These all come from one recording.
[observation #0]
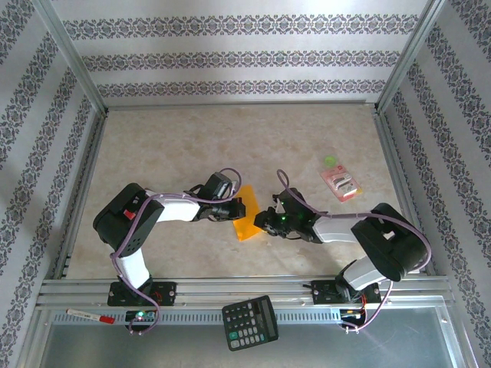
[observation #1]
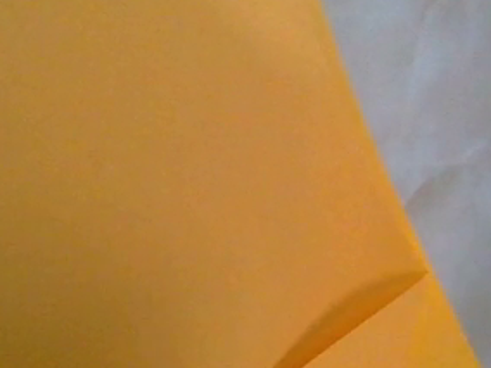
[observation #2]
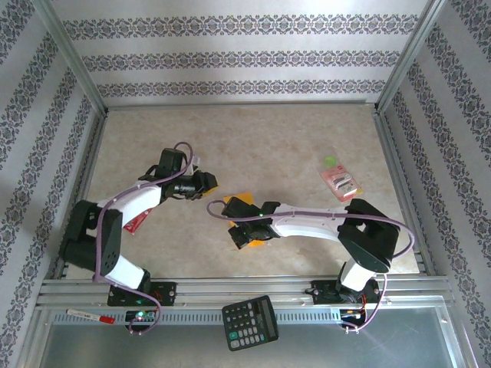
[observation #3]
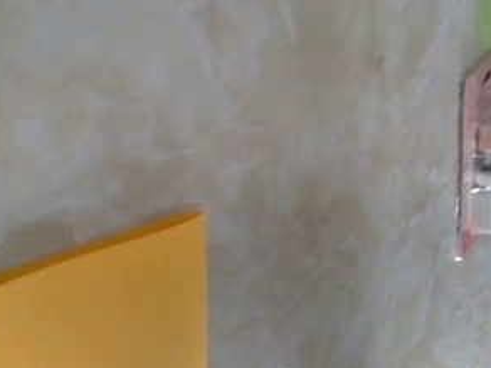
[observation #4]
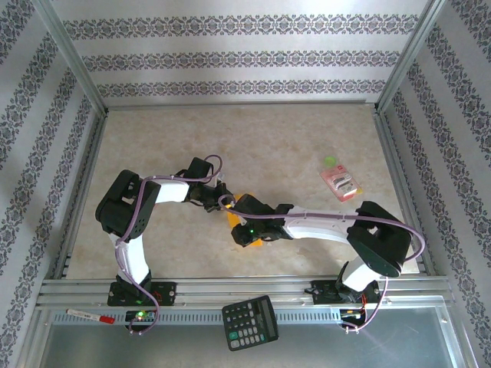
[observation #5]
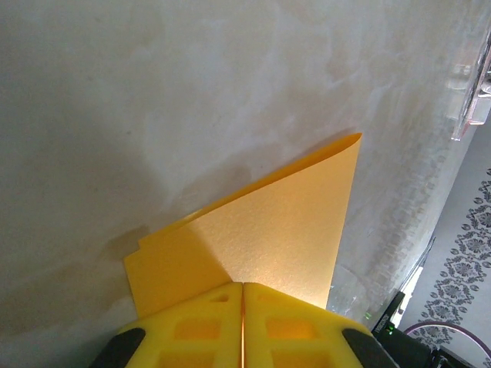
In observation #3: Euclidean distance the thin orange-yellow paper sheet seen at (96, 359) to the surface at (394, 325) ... 25.5 centimeters
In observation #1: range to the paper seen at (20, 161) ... 7.3 centimeters
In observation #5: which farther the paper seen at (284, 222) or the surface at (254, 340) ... the paper seen at (284, 222)
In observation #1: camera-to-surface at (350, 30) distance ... 10.6 centimeters
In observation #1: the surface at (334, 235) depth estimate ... 10.5 centimeters
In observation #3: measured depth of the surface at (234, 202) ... 24.6 centimeters
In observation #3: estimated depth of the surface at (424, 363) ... 47.1 centimeters
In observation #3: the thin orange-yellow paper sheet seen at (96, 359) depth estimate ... 19.5 centimeters
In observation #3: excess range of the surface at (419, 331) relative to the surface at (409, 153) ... 6.7 centimeters
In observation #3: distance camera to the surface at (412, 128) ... 38.1 centimeters
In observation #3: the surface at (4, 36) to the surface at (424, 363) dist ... 40.0 centimeters
